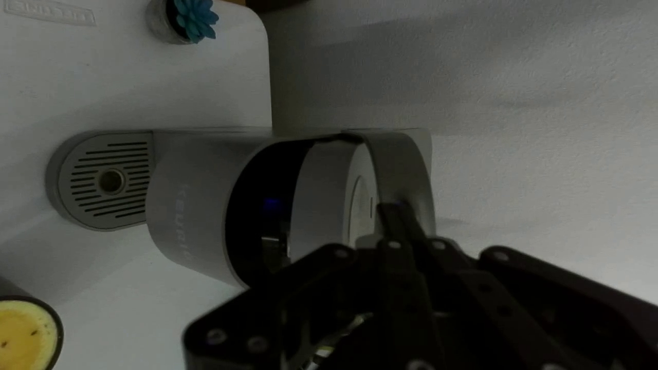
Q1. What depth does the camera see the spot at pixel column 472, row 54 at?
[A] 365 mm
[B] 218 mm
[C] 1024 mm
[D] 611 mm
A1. [D]

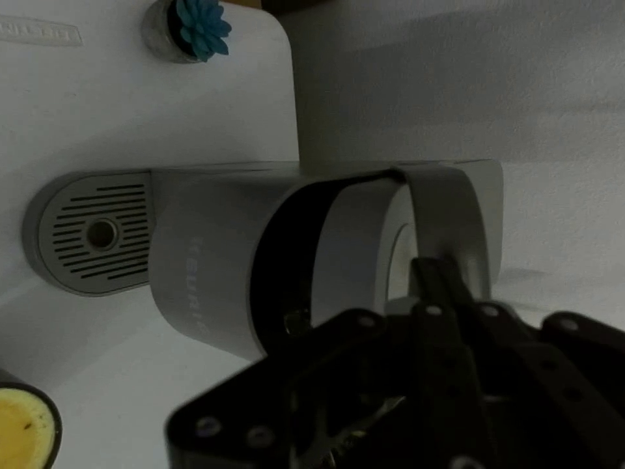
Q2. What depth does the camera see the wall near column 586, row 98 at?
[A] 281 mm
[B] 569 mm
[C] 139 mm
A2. [B]

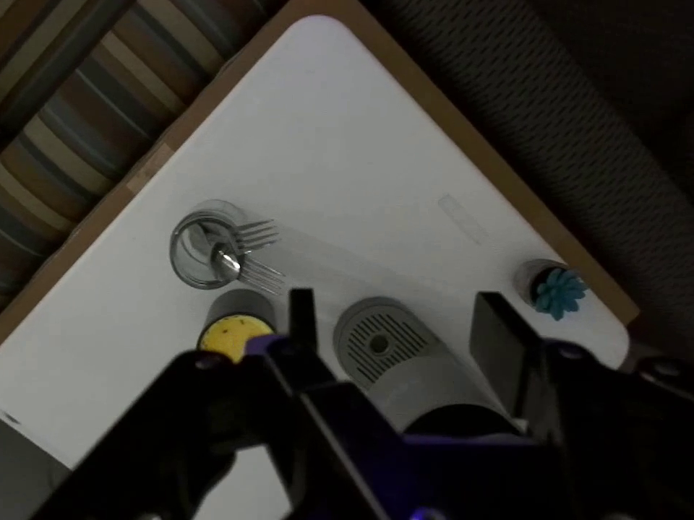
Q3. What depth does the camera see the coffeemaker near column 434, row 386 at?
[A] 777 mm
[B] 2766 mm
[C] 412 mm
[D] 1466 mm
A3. [C]

